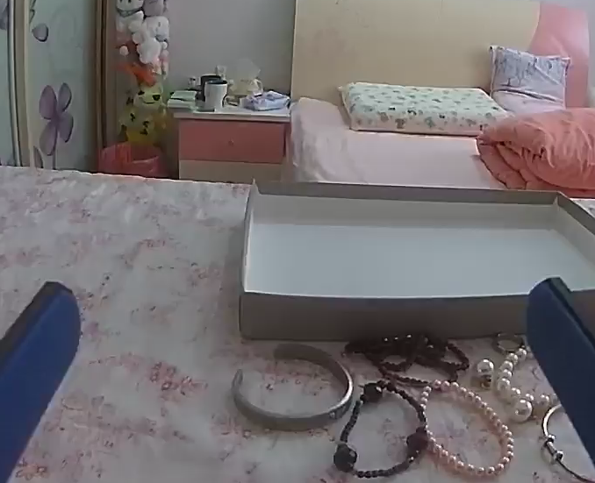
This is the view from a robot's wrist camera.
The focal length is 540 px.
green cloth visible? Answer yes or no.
no

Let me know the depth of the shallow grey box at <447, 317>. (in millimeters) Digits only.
344

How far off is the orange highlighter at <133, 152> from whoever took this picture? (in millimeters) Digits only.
no orange highlighter visible

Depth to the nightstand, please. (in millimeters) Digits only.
2151

